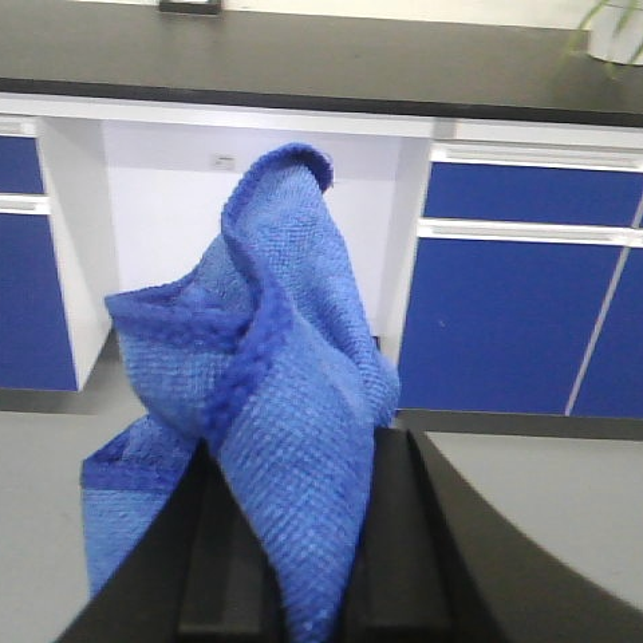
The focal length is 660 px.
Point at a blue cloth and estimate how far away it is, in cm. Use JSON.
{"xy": [272, 374], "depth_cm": 9.5}
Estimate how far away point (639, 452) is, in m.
1.508
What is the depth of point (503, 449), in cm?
149.3
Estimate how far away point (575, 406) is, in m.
1.466
